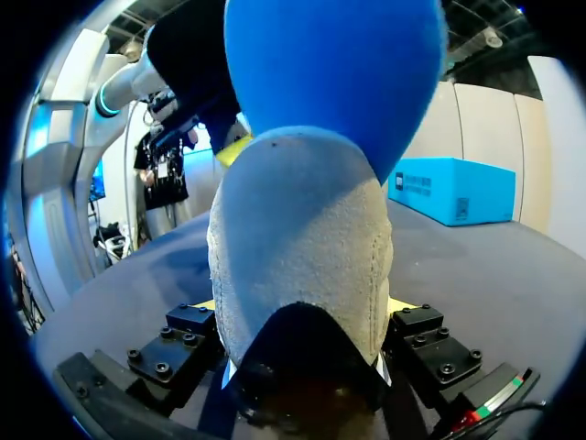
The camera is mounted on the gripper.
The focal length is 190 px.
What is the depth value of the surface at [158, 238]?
about 34.8 centimetres
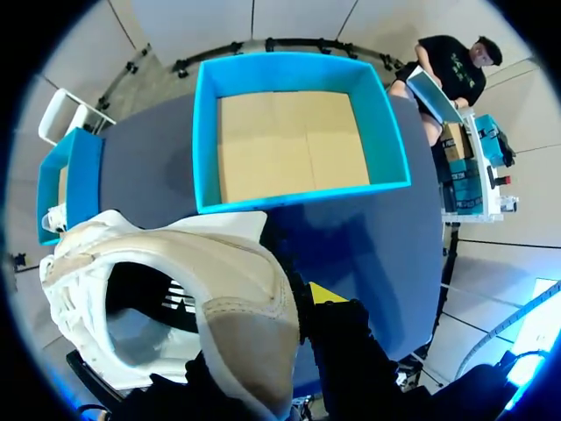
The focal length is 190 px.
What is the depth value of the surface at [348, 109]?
about 42.4 centimetres
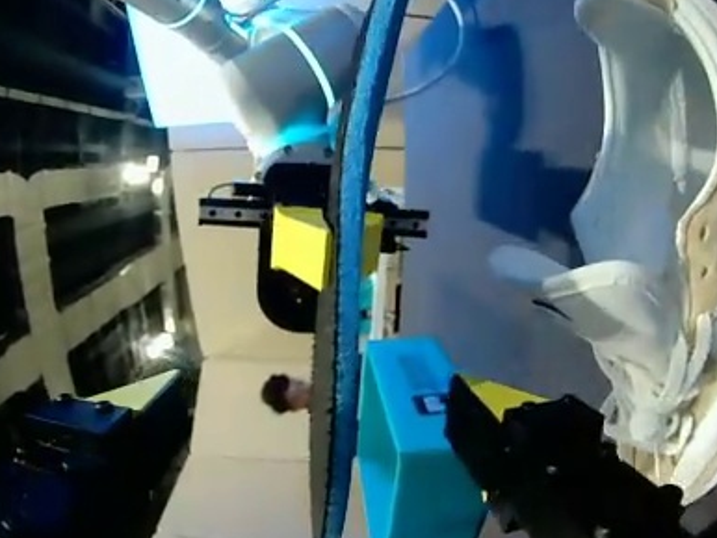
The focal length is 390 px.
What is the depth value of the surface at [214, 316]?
about 269.3 centimetres
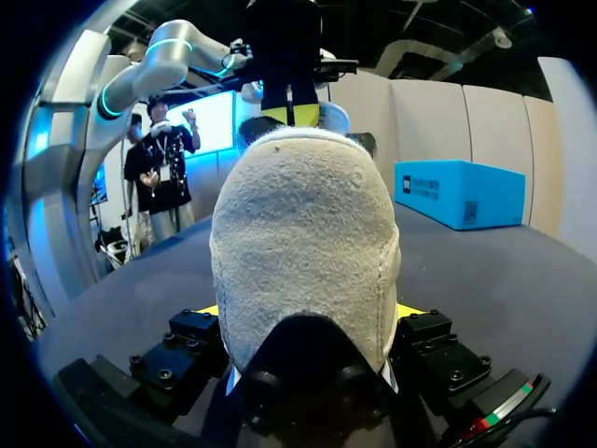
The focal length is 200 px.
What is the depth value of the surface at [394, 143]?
about 165.8 centimetres
